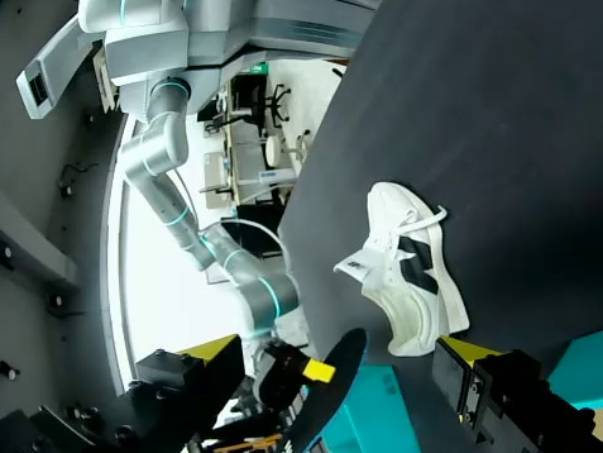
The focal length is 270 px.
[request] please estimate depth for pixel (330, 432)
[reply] Approximately 0.710 meters.
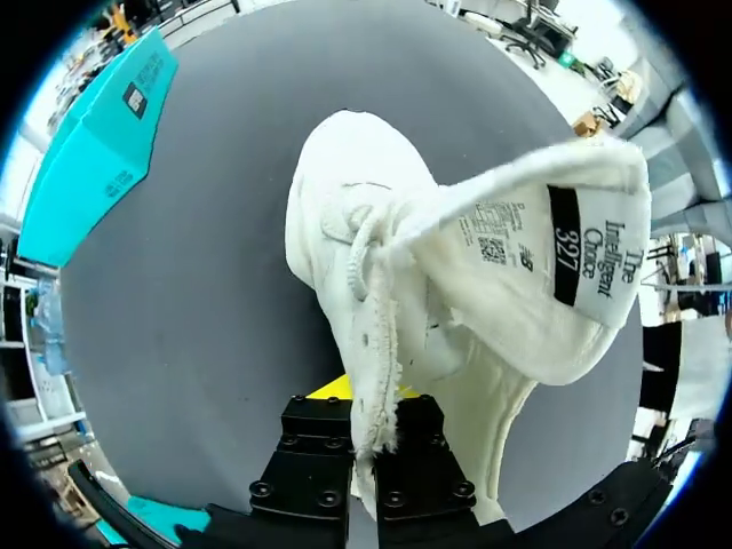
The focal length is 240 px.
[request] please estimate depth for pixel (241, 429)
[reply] Approximately 0.166 meters.
